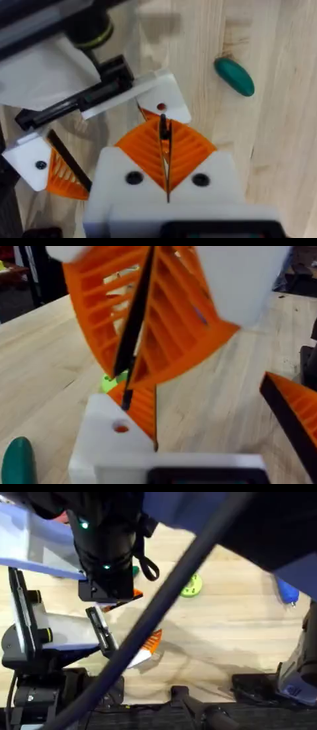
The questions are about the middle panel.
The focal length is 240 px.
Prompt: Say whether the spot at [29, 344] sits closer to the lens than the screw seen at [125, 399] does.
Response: No.

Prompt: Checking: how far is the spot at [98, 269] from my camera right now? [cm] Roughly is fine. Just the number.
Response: 12

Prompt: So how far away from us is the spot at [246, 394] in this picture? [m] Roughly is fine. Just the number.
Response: 0.43

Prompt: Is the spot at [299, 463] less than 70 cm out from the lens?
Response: Yes.

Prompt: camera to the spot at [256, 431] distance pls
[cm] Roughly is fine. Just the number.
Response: 36

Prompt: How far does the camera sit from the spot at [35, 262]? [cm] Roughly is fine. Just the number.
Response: 244

